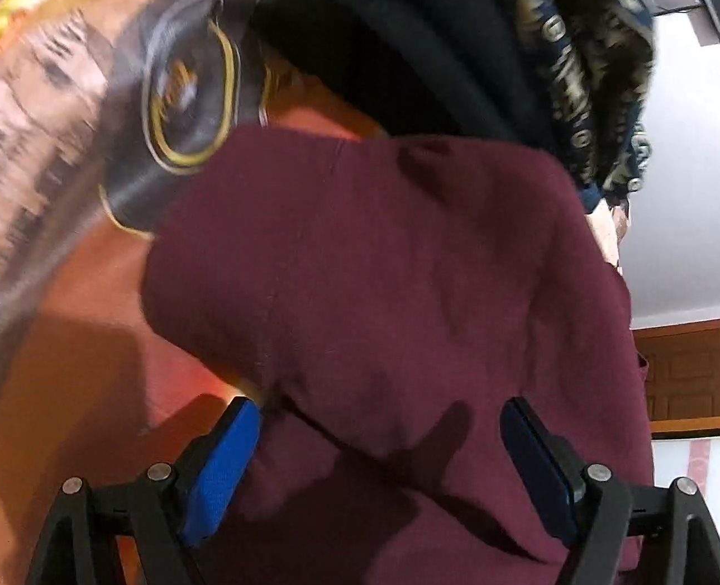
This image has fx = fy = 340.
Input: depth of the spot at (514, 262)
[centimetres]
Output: 12.7
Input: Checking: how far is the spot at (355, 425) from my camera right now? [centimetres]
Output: 11.4
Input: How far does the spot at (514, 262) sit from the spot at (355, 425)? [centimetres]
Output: 8.7
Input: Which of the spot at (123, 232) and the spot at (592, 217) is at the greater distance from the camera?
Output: spot at (592, 217)
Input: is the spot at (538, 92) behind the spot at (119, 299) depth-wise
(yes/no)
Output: Yes.
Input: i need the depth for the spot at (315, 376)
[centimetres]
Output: 11.7
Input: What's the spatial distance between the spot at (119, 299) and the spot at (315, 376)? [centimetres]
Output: 8.2
